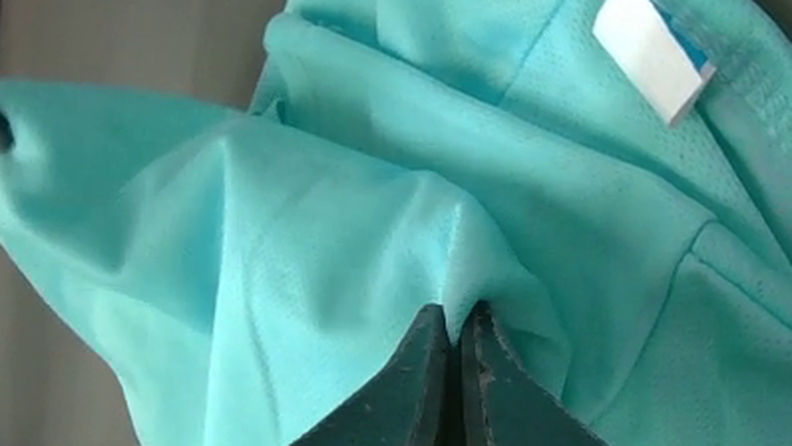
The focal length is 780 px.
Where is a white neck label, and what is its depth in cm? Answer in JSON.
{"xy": [647, 52], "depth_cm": 13.8}
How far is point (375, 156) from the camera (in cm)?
19.7
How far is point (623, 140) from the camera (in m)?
0.150
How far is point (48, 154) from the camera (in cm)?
20.0
